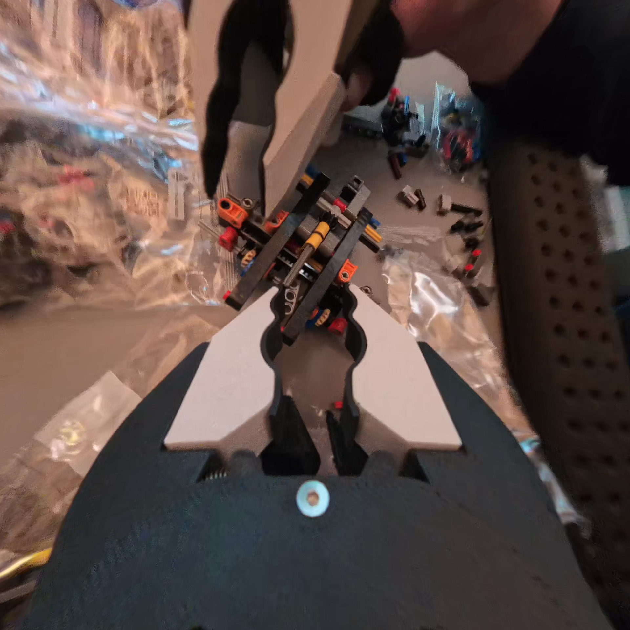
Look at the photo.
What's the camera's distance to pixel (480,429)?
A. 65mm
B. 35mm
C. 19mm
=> A.
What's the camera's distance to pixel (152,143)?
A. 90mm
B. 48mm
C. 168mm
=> C.
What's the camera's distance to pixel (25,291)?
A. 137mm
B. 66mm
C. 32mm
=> A.
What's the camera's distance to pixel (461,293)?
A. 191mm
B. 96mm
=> A.
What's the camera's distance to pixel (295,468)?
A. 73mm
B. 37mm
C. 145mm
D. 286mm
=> C.
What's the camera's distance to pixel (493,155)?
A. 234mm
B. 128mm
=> A.
